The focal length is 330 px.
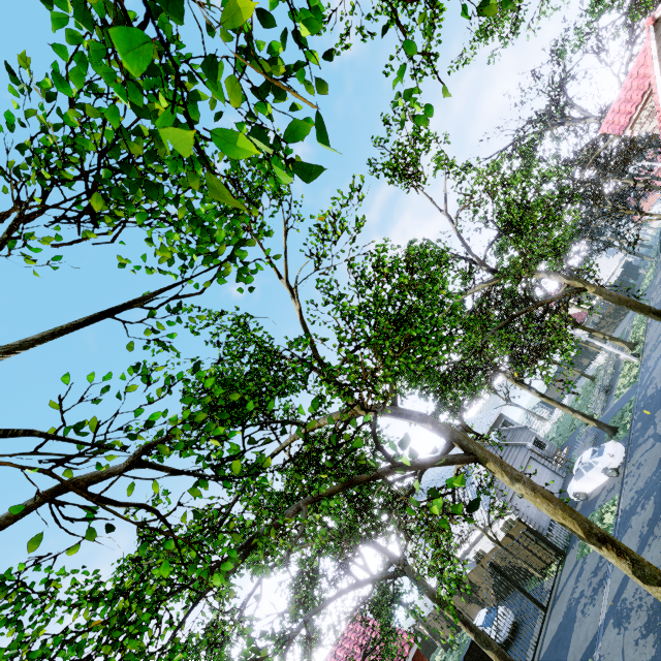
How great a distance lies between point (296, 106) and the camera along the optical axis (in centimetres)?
311

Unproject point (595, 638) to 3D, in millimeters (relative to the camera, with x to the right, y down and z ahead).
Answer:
(9631, 11208, 12016)

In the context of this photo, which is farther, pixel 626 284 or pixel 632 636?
pixel 626 284

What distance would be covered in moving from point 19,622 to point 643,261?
8499 cm

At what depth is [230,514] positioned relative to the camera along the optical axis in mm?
10727

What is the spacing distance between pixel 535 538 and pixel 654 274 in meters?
45.3

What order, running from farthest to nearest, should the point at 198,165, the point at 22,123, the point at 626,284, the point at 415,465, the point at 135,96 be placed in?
the point at 626,284 → the point at 415,465 → the point at 22,123 → the point at 198,165 → the point at 135,96

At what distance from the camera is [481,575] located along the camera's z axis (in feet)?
76.0

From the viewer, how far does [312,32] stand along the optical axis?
2.12 m

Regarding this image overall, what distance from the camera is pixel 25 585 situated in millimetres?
4883

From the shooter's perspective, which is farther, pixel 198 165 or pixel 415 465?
pixel 415 465

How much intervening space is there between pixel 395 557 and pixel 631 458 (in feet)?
46.6

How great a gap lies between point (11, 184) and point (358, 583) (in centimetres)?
1715

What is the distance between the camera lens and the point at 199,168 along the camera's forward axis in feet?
10.00

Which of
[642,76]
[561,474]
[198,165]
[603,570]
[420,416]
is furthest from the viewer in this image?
[561,474]

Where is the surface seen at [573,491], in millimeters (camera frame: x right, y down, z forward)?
(14788, 9764, 20094)

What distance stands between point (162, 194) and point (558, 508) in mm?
9090

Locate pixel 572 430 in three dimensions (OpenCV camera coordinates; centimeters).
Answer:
(2416, 994, 3297)

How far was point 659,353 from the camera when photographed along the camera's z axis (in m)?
23.7

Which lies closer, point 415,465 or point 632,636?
point 415,465

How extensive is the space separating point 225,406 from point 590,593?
17.2 metres

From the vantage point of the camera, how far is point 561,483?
2381cm

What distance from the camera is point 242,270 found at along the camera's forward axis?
333 cm
